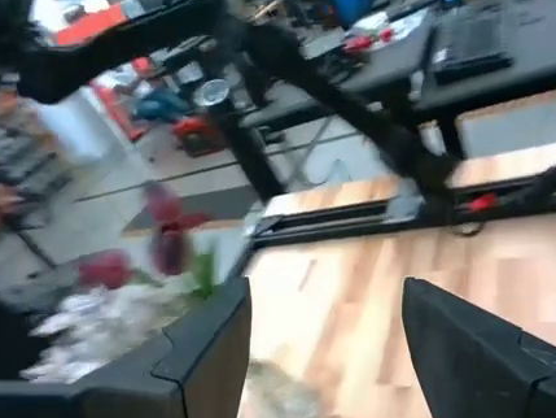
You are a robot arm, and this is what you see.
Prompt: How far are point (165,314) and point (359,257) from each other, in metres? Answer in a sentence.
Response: The distance from point (165,314) to point (359,257) is 0.412 m.

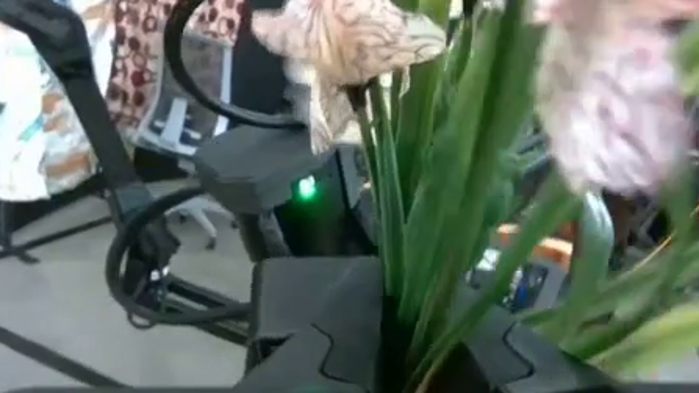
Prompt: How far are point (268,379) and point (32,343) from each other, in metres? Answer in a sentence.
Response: The distance from point (268,379) to point (32,343) is 2.108 m.

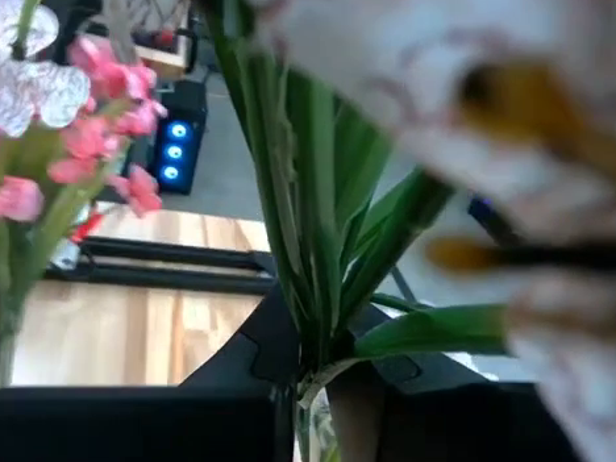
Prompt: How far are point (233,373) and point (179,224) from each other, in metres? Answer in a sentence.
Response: The distance from point (233,373) to point (179,224) is 0.654 m.

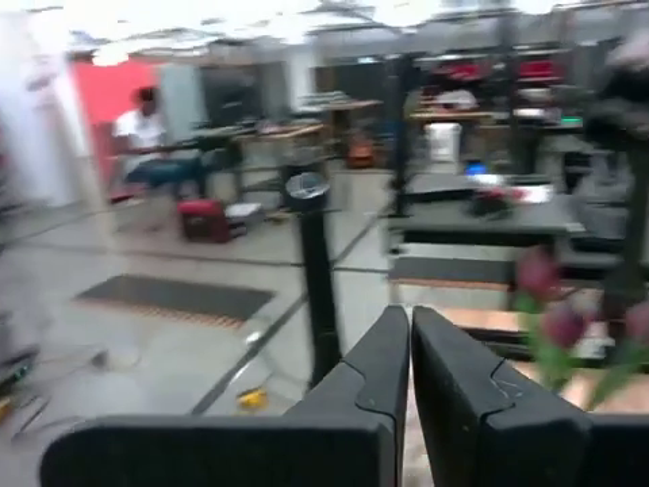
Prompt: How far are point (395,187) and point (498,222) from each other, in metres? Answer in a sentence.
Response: The distance from point (395,187) to point (498,222) is 0.281 m.

